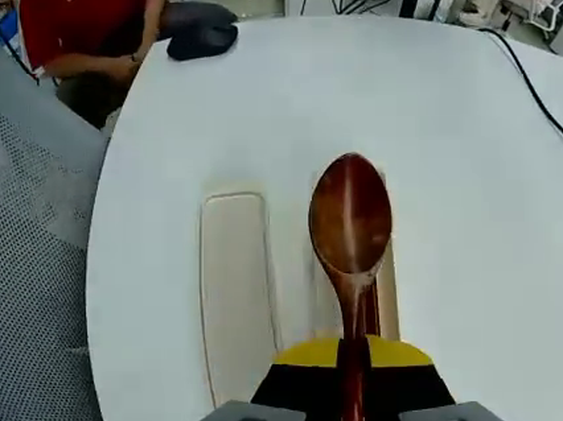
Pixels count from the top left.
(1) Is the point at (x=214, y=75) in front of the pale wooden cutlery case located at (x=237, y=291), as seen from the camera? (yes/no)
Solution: no
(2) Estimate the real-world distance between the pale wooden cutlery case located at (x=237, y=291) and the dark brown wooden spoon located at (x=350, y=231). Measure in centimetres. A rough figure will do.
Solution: about 10 centimetres
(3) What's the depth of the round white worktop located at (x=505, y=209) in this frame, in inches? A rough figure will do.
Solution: about 8 inches
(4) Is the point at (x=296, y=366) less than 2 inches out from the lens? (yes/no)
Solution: no
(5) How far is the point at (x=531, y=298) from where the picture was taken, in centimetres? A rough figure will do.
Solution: about 16 centimetres
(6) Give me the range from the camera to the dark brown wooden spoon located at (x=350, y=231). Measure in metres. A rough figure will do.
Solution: about 0.13 metres
